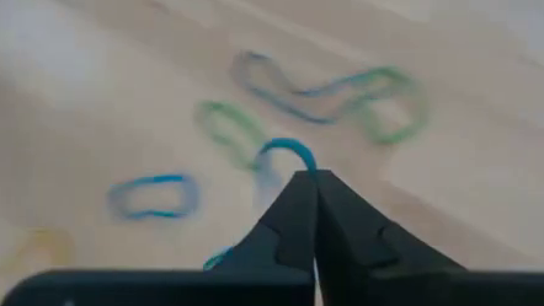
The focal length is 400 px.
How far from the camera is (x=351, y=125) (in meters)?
0.323

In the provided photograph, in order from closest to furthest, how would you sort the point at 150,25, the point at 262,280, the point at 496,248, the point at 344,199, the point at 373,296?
the point at 262,280 < the point at 373,296 < the point at 344,199 < the point at 496,248 < the point at 150,25

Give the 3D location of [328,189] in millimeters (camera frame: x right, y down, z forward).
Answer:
(13, 9, 95)

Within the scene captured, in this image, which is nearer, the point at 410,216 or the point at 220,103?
the point at 410,216

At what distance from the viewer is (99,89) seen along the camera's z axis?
1.254 ft

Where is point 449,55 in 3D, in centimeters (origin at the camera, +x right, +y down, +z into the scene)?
(14.9, -8.1, 32.9)

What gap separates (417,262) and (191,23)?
372 millimetres

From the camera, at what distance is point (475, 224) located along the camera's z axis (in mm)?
282

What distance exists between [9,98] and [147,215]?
0.207m

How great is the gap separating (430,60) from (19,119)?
0.386m

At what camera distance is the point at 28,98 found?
15.48 inches

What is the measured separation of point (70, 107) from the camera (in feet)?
1.248

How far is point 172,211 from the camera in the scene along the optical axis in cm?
32.5

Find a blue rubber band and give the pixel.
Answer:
[284, 153]

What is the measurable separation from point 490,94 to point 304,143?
151 millimetres

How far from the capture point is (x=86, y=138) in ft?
1.197

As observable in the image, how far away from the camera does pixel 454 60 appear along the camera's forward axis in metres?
0.327

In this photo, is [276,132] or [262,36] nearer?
[276,132]
